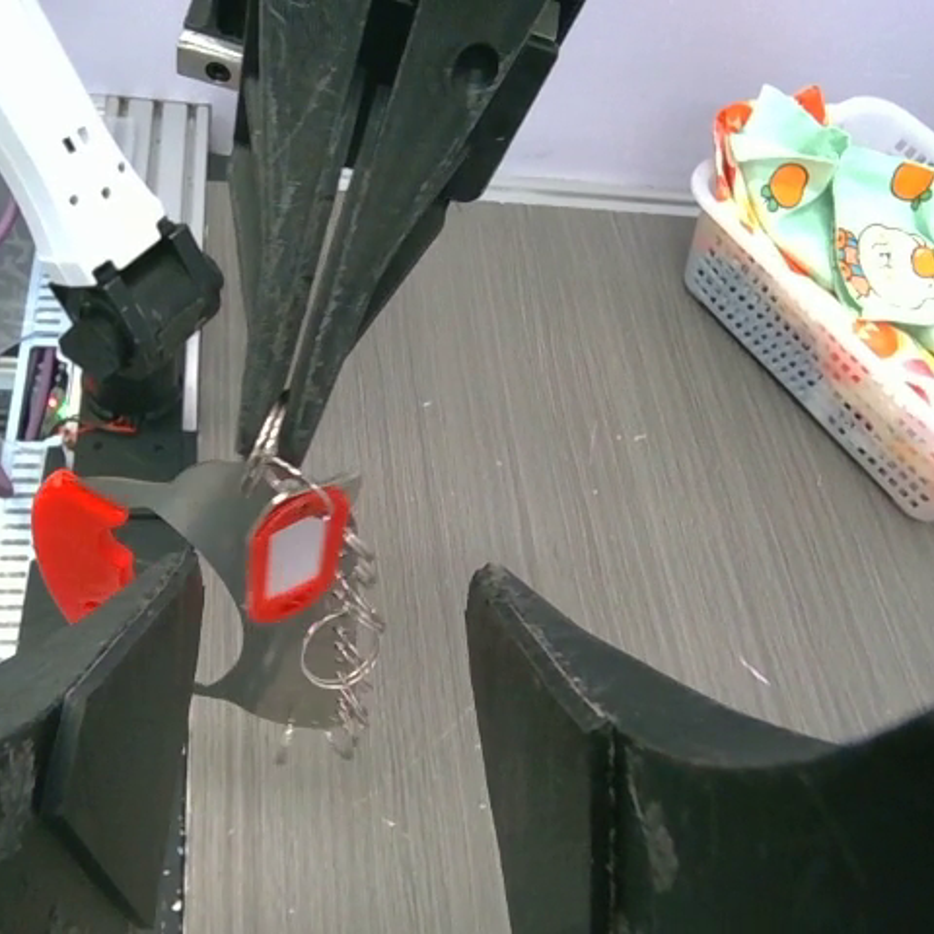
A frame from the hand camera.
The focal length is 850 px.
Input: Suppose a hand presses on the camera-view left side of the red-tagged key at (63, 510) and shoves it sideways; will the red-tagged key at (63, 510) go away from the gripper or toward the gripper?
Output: Toward the gripper.
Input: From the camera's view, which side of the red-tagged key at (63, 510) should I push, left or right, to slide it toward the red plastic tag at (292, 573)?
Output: Left.
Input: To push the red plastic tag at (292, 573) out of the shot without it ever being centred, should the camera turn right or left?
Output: Right.
